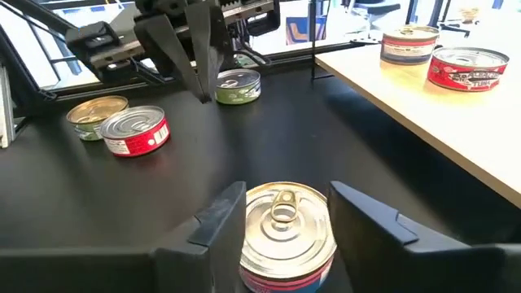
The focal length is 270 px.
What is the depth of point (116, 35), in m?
0.218
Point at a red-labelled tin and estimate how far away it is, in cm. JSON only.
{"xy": [466, 68], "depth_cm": 32.4}
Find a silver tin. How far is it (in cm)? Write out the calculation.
Pixel: (131, 122)
Endpoints: (101, 131), (163, 112)
Size in the image = √((163 - 101)² + (131 - 112)²) = 65 px
Real size ≈ 8.1 cm
Depth = focal length × real size / size in the image = 270 × 8.1 / 65 = 33.6 cm
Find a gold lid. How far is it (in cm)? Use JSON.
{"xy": [93, 111], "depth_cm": 39.6}
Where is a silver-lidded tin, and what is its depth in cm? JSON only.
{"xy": [238, 90], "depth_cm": 43.4}
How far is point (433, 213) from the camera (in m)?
0.246
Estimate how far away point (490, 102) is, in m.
0.317
